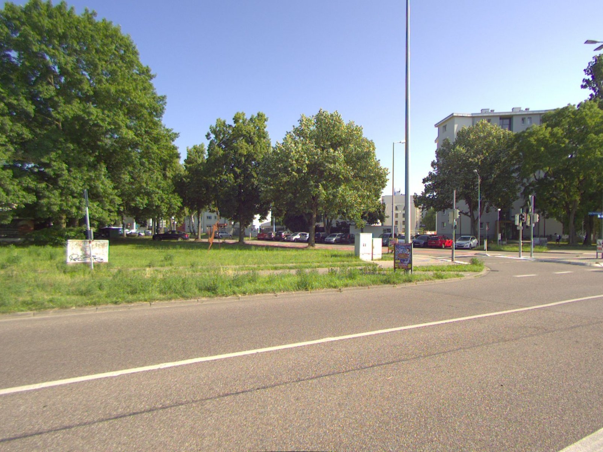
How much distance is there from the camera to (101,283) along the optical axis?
25.3 ft

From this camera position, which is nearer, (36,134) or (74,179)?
(74,179)

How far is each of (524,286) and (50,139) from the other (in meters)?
32.9

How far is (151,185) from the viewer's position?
35.2m

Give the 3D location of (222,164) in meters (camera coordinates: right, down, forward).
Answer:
(-7.93, -5.88, 37.05)

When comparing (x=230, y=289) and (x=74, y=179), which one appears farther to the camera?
(x=74, y=179)

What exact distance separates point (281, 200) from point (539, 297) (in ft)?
91.3

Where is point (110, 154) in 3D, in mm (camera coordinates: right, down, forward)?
(-18964, -6789, 36752)

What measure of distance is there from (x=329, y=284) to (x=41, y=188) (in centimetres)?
2921

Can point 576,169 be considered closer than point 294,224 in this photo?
Yes

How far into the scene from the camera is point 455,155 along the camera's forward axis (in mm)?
53561

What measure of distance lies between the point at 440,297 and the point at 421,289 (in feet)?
3.89

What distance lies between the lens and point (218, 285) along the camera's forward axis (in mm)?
8963

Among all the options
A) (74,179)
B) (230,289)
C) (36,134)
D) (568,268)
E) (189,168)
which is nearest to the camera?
(230,289)

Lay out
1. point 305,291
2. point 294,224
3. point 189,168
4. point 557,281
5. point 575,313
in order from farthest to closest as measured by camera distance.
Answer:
point 294,224, point 189,168, point 557,281, point 305,291, point 575,313

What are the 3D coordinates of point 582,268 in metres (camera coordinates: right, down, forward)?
(12.40, 1.81, 16.50)

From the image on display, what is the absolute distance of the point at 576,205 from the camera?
49.0 meters

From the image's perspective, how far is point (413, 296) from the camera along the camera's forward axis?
29.5 ft

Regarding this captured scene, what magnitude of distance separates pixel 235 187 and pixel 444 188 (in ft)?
105

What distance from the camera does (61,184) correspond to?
1140 inches

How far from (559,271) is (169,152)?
38687 millimetres

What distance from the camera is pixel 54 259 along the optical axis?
50.4 ft

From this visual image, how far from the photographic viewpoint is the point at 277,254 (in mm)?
21751
